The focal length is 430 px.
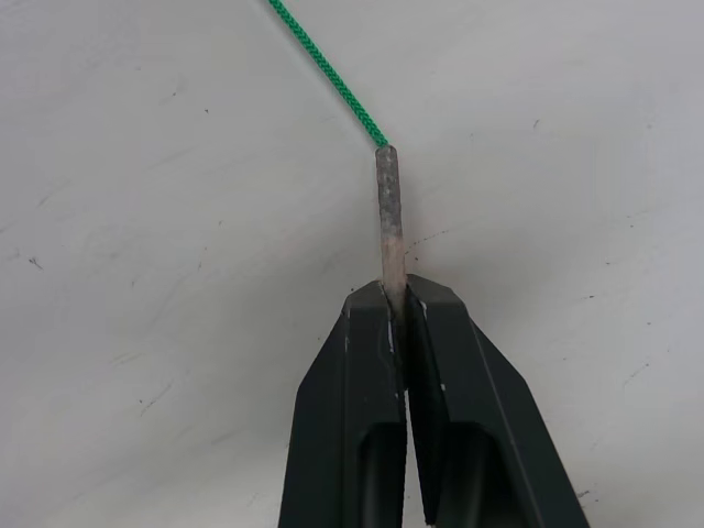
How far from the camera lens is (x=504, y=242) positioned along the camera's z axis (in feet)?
0.34

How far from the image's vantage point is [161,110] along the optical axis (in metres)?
0.10

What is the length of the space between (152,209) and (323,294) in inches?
1.79

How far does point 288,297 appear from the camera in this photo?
4.07 inches

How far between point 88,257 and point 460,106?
9.6 centimetres

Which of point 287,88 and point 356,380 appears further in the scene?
point 287,88

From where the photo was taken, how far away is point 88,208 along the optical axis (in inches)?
3.99

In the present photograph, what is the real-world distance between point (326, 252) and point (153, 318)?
44 millimetres

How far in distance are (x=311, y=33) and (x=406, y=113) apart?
3.0 centimetres

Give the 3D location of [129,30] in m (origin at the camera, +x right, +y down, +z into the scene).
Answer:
(-0.053, -0.054, 0.100)

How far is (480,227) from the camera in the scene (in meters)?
0.10

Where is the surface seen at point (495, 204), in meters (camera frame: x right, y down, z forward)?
(0.035, -0.014, 0.104)

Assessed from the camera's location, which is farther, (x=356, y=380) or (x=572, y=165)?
(x=572, y=165)

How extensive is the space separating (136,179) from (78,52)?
0.03m

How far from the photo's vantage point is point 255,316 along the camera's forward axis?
103mm

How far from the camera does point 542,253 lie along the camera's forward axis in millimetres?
105

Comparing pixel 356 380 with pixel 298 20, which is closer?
pixel 356 380

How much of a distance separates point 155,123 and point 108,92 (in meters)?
0.01

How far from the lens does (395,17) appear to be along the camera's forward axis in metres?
0.10

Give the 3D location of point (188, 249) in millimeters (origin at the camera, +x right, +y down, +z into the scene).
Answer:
(-39, -3, 102)

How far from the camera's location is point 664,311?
108 mm
